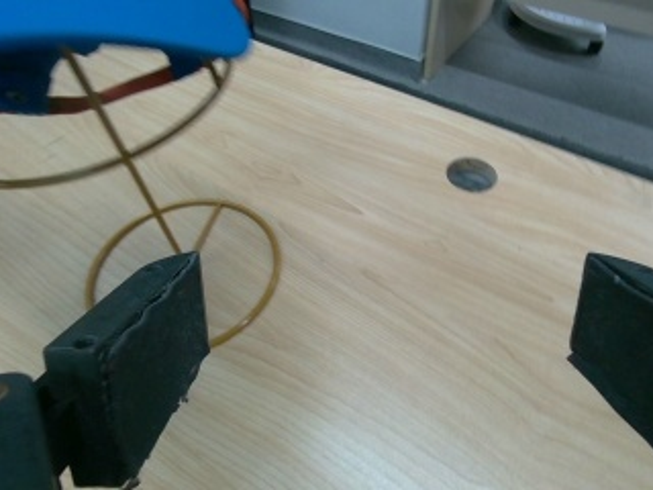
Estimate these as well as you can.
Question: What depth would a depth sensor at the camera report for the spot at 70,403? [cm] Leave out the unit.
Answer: 6.4

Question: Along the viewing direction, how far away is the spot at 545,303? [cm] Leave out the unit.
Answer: 33.8

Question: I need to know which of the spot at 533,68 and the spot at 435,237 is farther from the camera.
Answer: spot at 533,68

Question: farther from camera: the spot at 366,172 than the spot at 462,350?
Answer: yep

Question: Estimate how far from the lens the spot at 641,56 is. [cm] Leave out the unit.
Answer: 161.3

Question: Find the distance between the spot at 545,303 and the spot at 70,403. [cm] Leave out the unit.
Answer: 34.5

